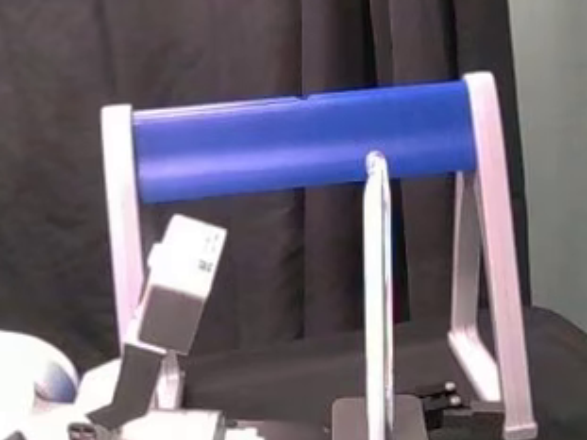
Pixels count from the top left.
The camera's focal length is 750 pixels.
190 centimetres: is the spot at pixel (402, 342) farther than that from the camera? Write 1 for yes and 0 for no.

0

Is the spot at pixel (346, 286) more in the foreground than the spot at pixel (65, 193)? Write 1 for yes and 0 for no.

1

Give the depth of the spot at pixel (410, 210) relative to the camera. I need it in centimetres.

96.4 centimetres.

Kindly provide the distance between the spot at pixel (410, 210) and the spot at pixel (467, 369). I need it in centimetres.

32.3 centimetres.

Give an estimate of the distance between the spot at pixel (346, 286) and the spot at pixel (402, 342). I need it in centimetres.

37.1 centimetres.

